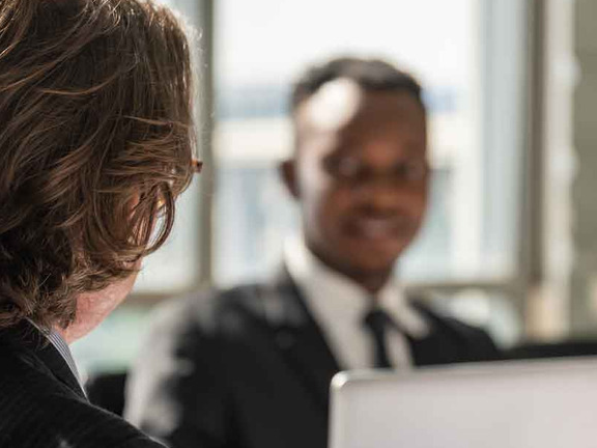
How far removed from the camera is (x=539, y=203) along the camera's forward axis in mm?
4181

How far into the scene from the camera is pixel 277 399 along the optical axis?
2.45 meters

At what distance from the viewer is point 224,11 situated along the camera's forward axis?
3714 millimetres

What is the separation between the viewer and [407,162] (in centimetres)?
257

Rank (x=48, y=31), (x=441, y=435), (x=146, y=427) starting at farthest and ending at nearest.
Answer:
1. (x=146, y=427)
2. (x=441, y=435)
3. (x=48, y=31)

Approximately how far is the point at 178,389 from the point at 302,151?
0.50 metres

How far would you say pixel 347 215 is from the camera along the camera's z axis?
8.37 ft

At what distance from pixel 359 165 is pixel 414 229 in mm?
152

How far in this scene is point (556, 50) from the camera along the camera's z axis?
4.11m

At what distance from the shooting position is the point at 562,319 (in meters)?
4.11

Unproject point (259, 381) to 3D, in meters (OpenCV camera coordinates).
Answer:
(-0.07, 0.27, 2.46)

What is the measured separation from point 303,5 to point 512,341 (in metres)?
1.13

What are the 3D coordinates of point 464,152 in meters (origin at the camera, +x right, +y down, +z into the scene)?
(0.48, -0.20, 4.17)

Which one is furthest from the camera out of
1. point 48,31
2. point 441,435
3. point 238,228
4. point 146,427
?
point 238,228

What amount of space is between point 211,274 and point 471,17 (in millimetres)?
1091

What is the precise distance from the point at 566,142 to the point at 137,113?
318 cm

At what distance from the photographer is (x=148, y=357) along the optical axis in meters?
2.46

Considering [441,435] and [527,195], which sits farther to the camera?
[527,195]

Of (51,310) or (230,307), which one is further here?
(230,307)

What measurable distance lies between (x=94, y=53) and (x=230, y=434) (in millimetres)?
1490

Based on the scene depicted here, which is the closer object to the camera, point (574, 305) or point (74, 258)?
point (74, 258)

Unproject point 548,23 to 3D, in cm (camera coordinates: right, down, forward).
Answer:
(71, -57, 413)

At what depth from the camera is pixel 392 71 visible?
266 centimetres
